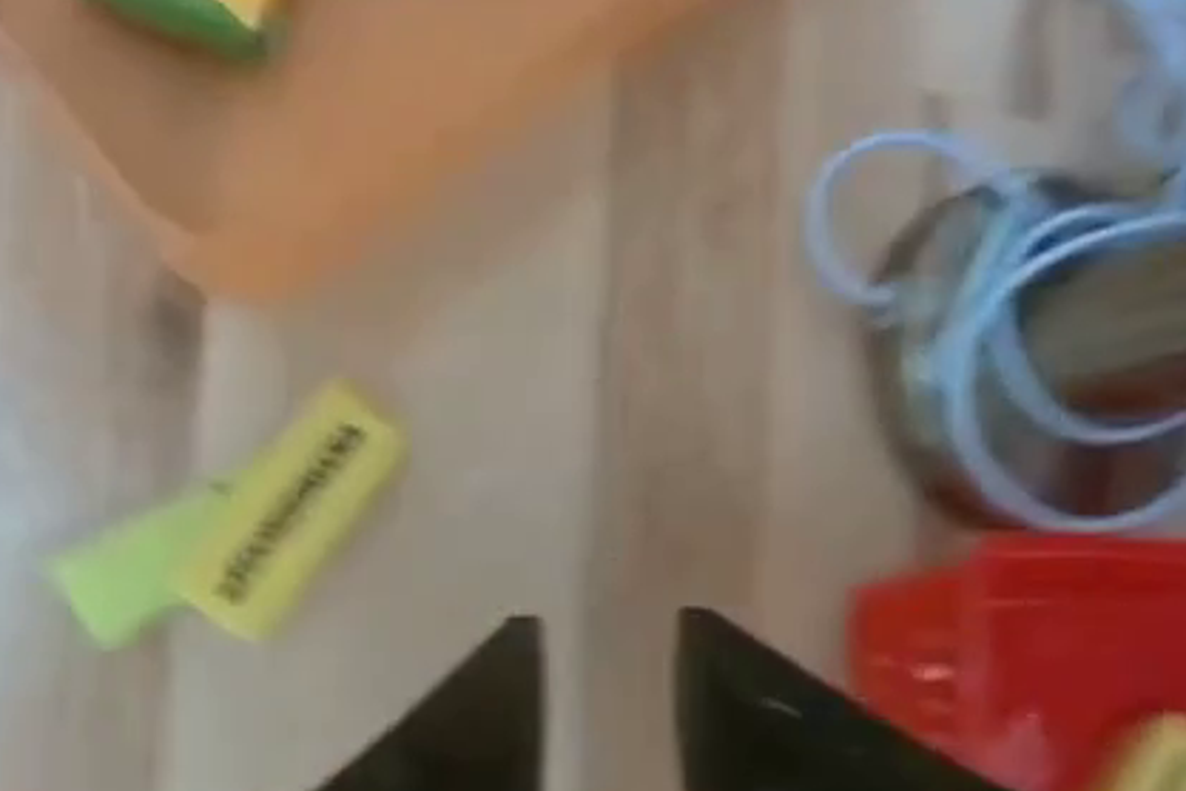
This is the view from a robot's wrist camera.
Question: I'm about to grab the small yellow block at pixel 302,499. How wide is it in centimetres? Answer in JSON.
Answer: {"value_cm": 2.3}

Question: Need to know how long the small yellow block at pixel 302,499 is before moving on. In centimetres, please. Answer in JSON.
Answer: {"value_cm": 5.4}

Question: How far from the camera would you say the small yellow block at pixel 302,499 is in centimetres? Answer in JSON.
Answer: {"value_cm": 18.8}

